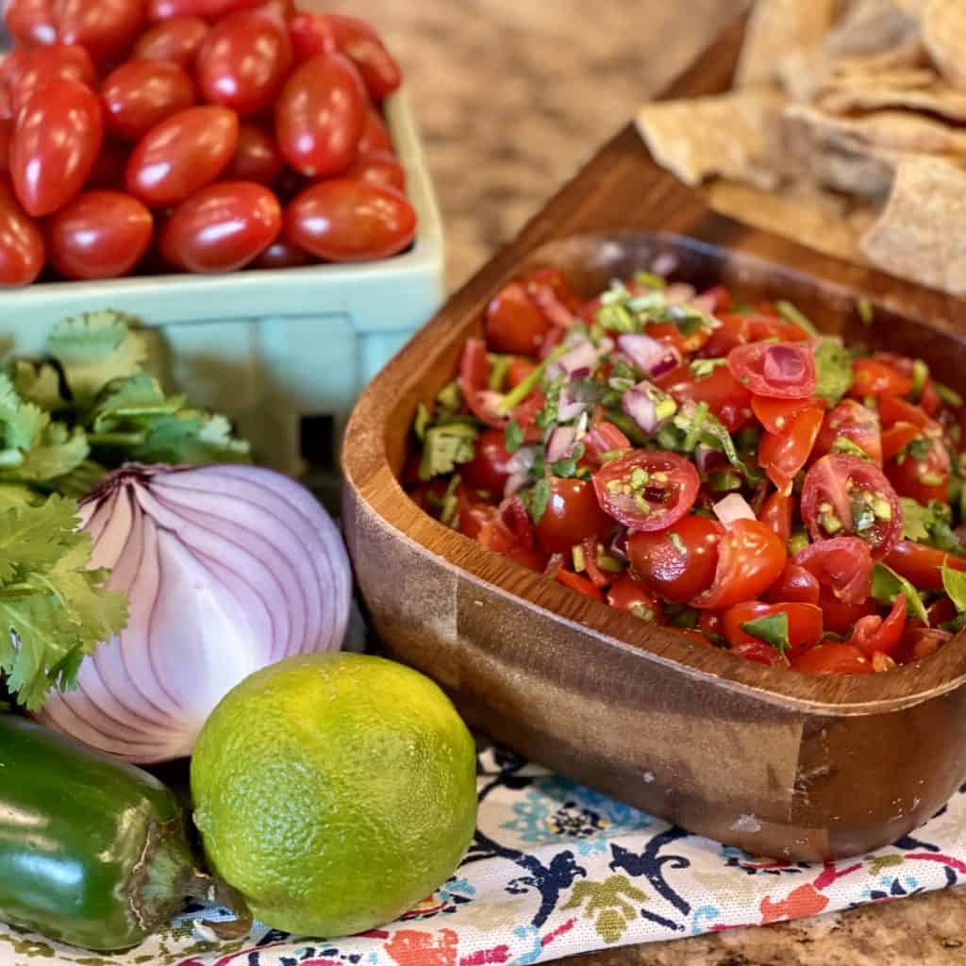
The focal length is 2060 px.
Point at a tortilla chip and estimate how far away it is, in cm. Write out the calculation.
Position in the image: (796, 214)
Endpoints: (701, 191), (861, 232)
Apparent size = √((861 - 701)² + (232 - 191)²) = 165 px
Actual size ≈ 4.7 cm
Distance = focal length · actual size / apparent size = 2060 · 4.7 / 165 = 58.7 cm
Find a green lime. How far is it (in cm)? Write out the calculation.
Position in the image: (334, 791)
Endpoints: (205, 847), (470, 735)
Apparent size = √((470 - 205)² + (847 - 735)²) = 288 px
Actual size ≈ 5.8 cm
Distance = focal length · actual size / apparent size = 2060 · 5.8 / 288 = 41.5 cm
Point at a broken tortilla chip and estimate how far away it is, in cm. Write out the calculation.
Position in the image: (716, 136)
Endpoints: (641, 134), (777, 138)
Apparent size = √((777 - 641)² + (138 - 134)²) = 136 px
Actual size ≈ 3.9 cm
Distance = focal length · actual size / apparent size = 2060 · 3.9 / 136 = 59.1 cm
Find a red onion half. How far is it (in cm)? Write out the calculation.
Position in the image: (201, 599)
Endpoints: (88, 743), (291, 480)
Apparent size = √((291 - 88)² + (743 - 480)²) = 332 px
Actual size ≈ 7.6 cm
Distance = focal length · actual size / apparent size = 2060 · 7.6 / 332 = 47.2 cm
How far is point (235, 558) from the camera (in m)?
0.476
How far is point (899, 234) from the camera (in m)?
0.534
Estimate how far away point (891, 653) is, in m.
0.436
